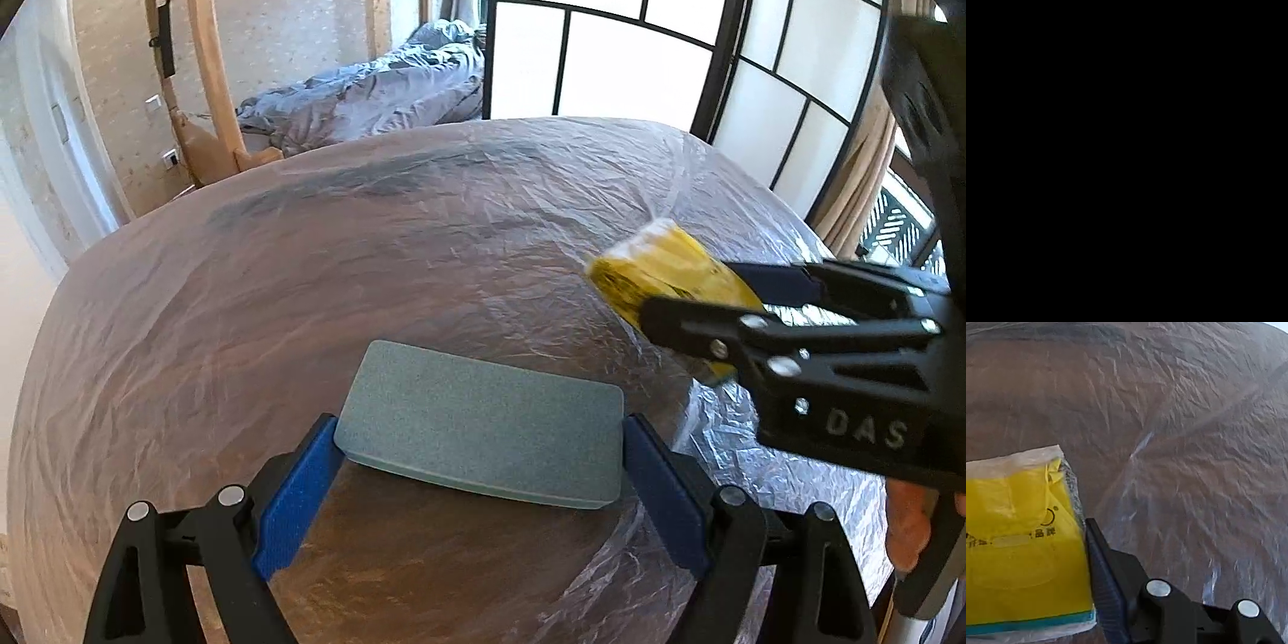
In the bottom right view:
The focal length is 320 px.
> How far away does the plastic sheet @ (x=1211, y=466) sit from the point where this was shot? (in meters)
Approximately 0.184 meters.
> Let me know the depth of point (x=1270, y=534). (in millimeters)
Approximately 168 millimeters.
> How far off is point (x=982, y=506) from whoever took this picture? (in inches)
Approximately 4.1 inches.
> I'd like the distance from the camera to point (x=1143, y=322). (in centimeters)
Approximately 25.2 centimeters.
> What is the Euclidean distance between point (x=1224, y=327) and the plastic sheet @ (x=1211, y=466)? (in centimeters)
Approximately 16.3 centimeters.
